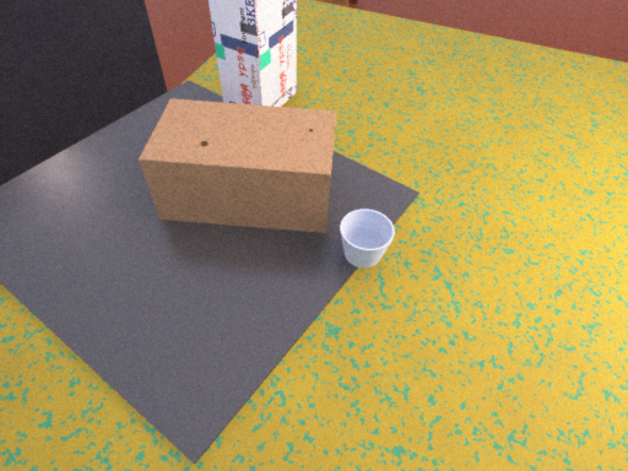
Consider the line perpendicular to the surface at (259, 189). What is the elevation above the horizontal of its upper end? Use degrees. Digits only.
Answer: 0
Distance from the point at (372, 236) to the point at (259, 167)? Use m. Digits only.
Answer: 0.127
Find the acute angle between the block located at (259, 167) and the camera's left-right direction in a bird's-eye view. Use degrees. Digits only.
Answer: 5
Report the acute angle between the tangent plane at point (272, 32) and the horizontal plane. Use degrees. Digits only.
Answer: 90
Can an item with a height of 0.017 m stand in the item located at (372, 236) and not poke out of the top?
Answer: yes
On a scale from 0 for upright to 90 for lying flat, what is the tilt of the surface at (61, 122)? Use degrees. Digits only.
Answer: 0
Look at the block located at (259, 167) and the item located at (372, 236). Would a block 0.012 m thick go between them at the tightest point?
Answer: yes
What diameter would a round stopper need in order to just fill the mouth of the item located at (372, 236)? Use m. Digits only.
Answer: 0.045
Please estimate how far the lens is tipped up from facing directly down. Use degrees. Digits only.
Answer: 40
